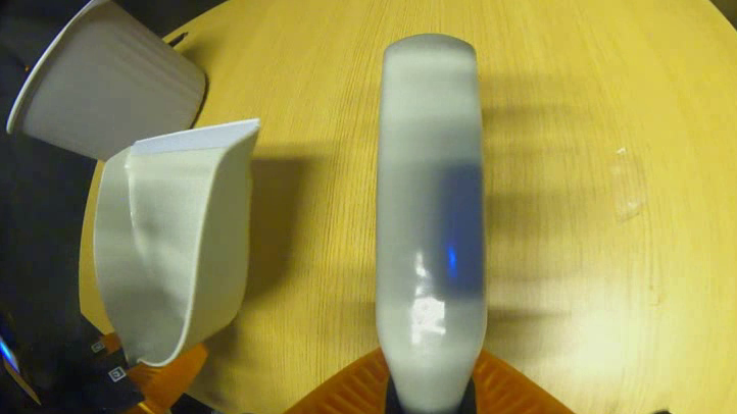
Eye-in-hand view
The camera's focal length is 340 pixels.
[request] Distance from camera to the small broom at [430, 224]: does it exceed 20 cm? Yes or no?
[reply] no
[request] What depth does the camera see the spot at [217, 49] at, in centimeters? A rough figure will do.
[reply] 42 cm
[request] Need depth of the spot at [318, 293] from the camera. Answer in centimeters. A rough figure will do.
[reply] 24 cm
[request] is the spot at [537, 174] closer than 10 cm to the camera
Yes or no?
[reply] no
